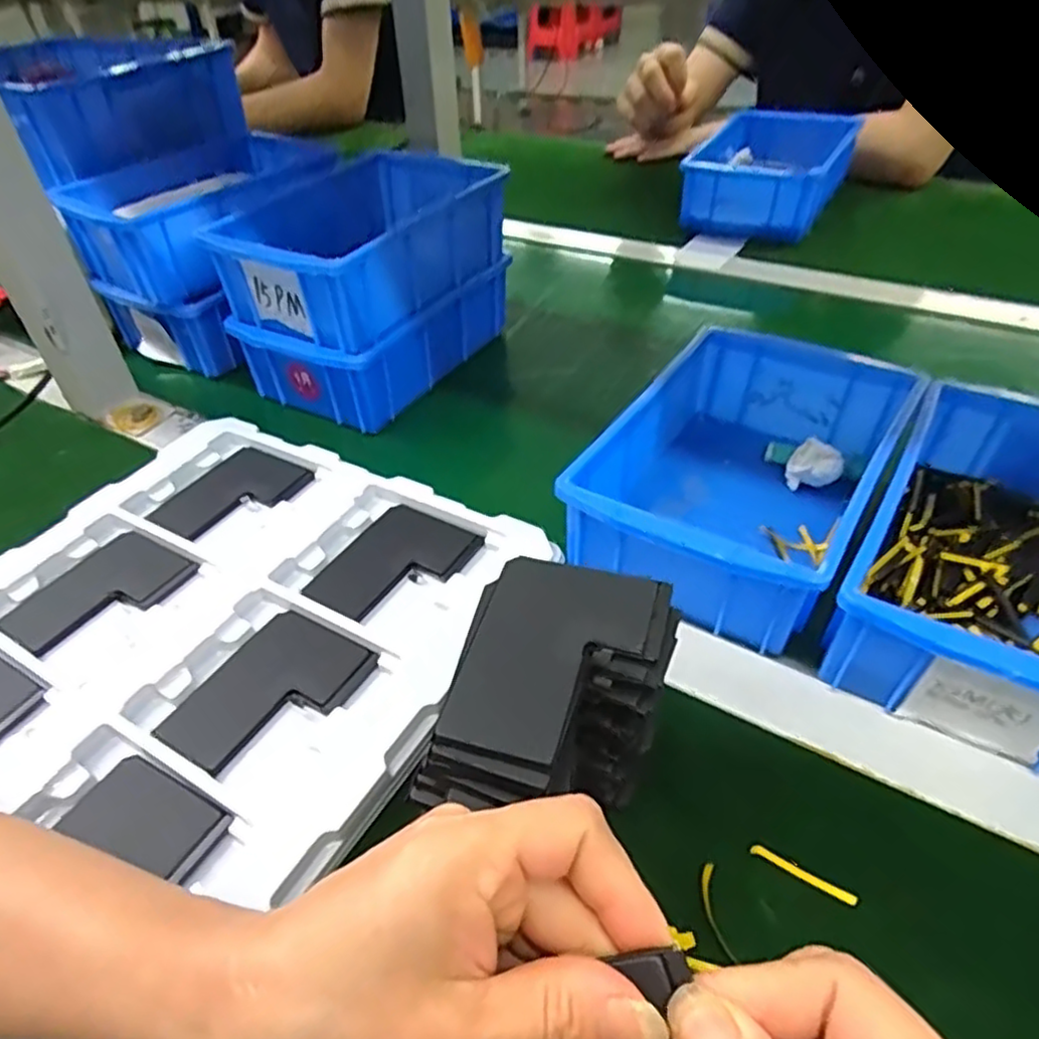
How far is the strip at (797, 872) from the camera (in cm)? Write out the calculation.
Edge pixels: (750, 847), (858, 904)
Physical size: about 4.8 cm
Size in pixels = sqrt((858 - 750)^2 + (904 - 847)^2) = 122 px
Focal length: about 690 px
Distance = focal length * physical size / size in pixels = 690 * 4.8 / 122 = 27.1 cm
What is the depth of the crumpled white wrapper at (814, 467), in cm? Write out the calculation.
Edge pixels: (785, 464), (844, 464)
Physical size: about 3.5 cm
Size in pixels = 844 - 785 = 59 px
Distance = focal length * physical size / size in pixels = 690 * 3.5 / 59 = 40.9 cm
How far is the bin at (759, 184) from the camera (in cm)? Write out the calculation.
Edge pixels: (680, 169), (849, 169)
Physical size: about 17.9 cm
Size in pixels = 849 - 680 = 169 px
Distance = focal length * physical size / size in pixels = 690 * 17.9 / 169 = 73.1 cm
